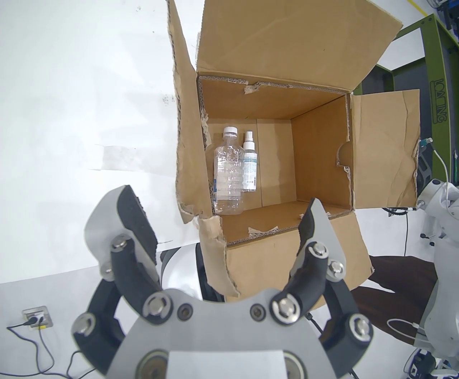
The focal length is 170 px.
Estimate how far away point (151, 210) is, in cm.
35.2
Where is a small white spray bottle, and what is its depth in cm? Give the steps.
Position in the image: (249, 163)
Edges: (249, 191), (250, 130)
Apparent size = sqrt((250 - 249)**2 + (191 - 130)**2) = 61 px
Physical size ~ 13.8 cm
Depth = focal length * physical size / apparent size = 170 * 13.8 / 61 = 38.5 cm
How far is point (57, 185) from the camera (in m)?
0.291
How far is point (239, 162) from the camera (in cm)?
35.1
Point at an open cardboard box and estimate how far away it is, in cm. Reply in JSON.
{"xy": [319, 154], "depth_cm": 39.4}
